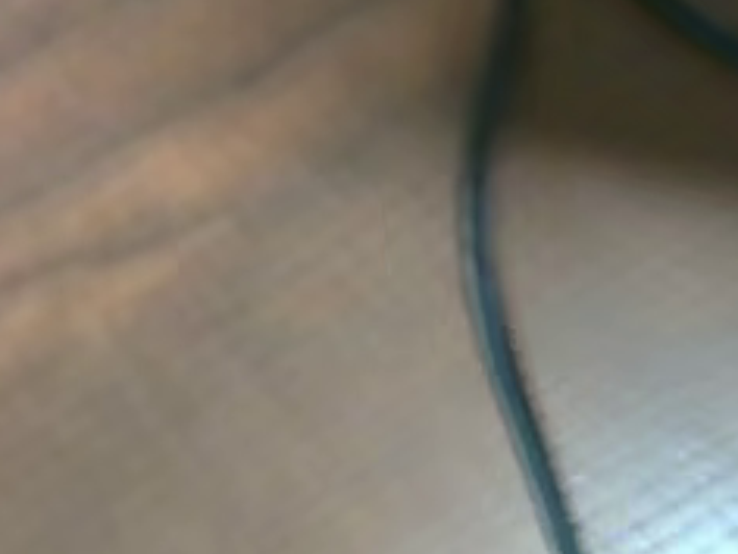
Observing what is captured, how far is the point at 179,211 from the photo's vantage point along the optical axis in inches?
8.29

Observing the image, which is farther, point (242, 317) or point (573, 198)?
point (242, 317)

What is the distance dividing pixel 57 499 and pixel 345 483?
0.06 meters

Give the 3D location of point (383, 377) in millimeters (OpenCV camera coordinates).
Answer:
(3, 19, 196)

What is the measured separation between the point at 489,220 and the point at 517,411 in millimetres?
36

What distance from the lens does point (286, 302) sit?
203 mm

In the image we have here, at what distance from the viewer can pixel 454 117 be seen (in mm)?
188

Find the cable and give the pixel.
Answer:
(533,480)

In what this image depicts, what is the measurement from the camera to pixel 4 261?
0.740 ft

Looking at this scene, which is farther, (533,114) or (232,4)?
(232,4)

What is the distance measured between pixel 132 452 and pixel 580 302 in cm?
9.8

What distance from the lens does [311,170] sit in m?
0.20

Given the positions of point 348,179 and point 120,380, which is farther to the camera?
point 120,380

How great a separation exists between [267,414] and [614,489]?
2.75 inches

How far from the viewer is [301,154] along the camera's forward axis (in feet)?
0.66

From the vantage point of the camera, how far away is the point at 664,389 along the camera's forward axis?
0.574 ft

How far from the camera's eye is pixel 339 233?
0.649 ft

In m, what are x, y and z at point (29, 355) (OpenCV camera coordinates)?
(-0.068, 0.017, 0.225)
